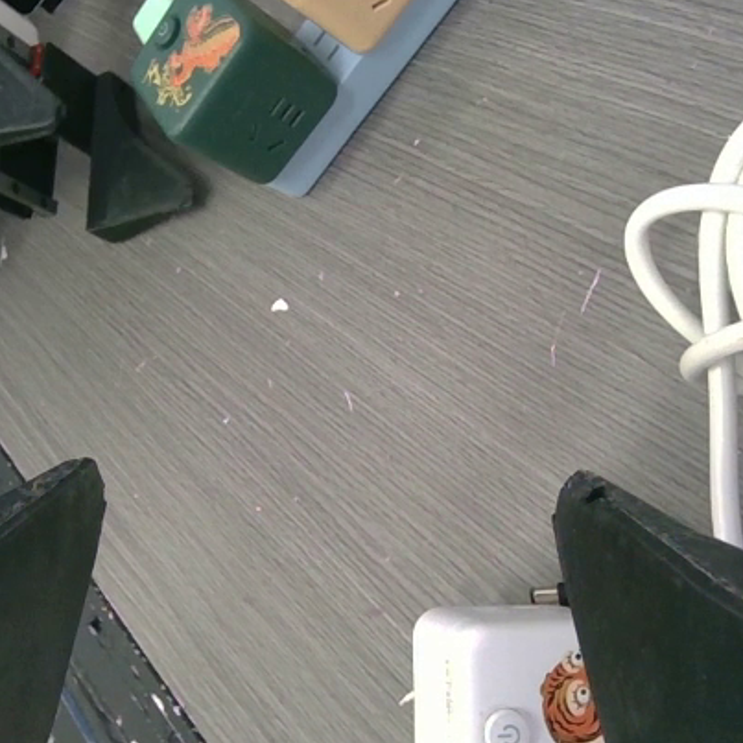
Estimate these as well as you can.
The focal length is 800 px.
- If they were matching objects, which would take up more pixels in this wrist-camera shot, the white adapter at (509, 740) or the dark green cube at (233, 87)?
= the white adapter
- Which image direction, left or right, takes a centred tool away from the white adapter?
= left
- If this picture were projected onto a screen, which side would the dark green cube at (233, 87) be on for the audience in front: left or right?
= left
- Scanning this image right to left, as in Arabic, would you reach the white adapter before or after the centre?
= before
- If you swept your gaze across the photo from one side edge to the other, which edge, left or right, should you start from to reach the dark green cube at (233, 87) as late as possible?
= right
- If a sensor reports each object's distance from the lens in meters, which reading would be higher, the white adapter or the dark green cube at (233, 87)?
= the dark green cube
